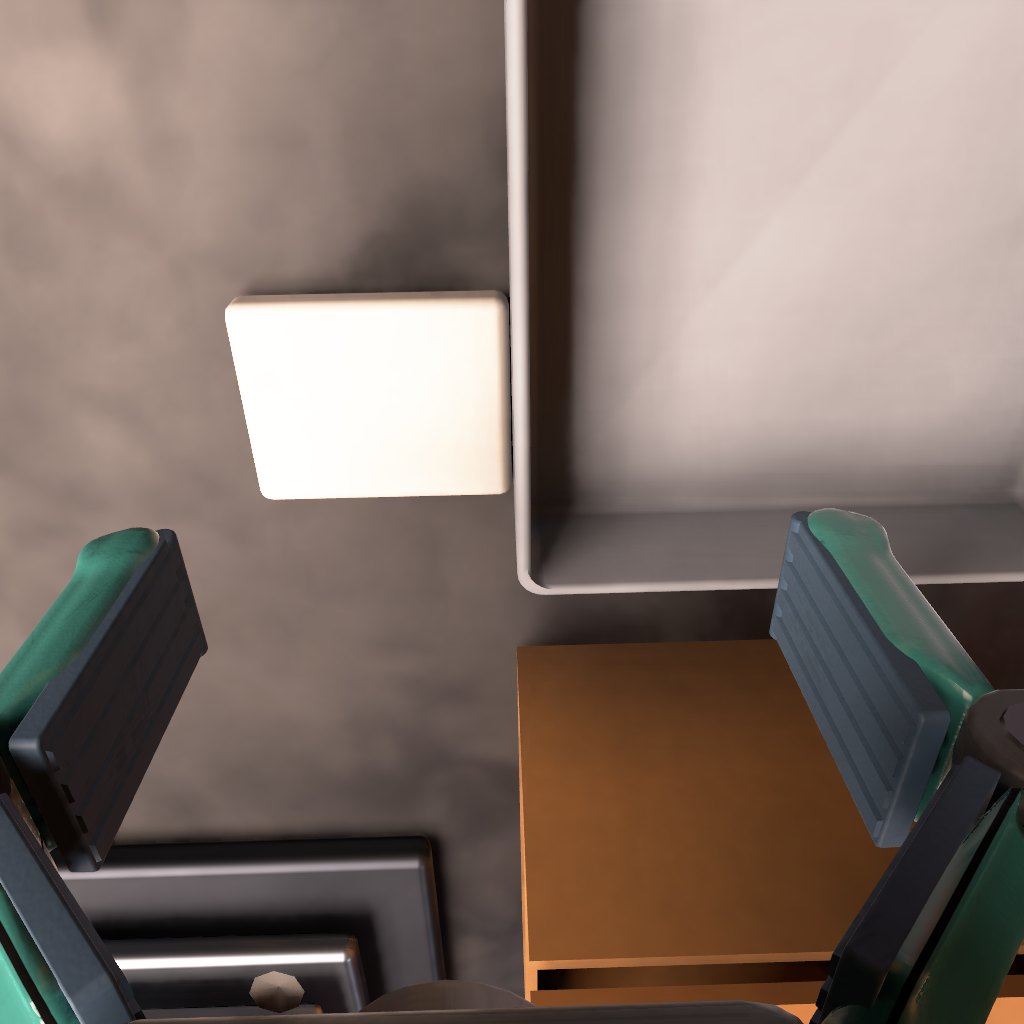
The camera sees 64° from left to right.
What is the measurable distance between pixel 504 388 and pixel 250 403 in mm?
56

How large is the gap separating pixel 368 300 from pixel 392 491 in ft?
0.148

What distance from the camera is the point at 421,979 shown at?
304 mm

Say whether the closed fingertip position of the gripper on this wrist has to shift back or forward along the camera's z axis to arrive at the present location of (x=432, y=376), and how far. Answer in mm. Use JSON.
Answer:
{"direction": "forward", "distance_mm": 43}

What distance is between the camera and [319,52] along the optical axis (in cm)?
15.5

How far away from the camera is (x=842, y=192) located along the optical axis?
16.7 centimetres

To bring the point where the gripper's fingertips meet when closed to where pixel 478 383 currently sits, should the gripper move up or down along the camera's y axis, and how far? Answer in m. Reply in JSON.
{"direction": "up", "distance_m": 0.039}

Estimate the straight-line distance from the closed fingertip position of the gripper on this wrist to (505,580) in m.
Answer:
0.086

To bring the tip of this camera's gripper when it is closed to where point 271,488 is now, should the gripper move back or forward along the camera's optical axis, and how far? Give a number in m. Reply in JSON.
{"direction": "forward", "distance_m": 0.058}

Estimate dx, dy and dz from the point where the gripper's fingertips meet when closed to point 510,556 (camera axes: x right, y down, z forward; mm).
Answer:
(4, 1, 82)

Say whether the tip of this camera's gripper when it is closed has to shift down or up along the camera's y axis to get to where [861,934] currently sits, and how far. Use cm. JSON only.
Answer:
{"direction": "down", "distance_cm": 2.6}

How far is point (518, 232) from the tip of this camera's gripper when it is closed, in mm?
59

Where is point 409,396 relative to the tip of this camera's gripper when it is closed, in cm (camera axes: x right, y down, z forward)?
(-1.9, -3.7, 4.6)

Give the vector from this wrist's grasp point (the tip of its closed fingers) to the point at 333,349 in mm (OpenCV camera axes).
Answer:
(-34, -46, 40)

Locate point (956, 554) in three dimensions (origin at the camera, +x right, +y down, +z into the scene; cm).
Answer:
(10.1, 1.0, 18.6)

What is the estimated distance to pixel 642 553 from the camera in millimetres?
189

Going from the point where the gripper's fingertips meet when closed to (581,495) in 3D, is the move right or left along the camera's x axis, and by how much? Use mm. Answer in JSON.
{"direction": "right", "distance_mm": 21}

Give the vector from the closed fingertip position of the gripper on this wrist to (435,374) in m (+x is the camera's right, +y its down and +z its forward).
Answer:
(-0.013, -0.041, 0.043)

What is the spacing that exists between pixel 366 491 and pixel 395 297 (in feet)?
0.153

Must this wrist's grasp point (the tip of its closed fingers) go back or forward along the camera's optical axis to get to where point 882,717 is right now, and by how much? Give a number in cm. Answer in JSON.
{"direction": "back", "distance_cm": 3.4}
